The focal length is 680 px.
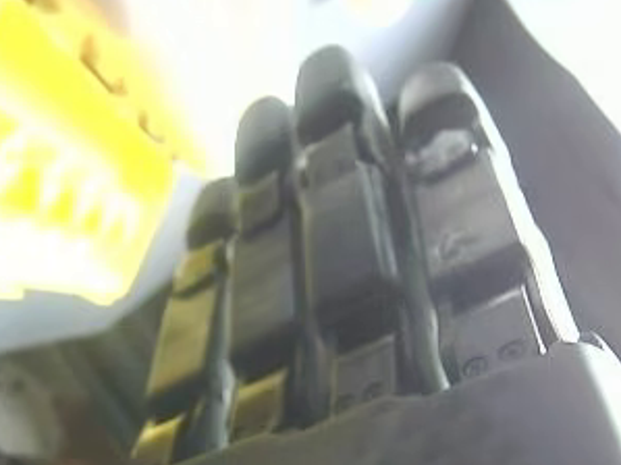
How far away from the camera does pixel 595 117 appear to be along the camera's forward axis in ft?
2.27

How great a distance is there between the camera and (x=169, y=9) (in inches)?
8.98

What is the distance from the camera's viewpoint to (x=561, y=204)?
2.414 ft

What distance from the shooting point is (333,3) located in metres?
0.46

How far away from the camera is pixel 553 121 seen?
719mm

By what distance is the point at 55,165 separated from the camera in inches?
11.20

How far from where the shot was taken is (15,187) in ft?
0.87
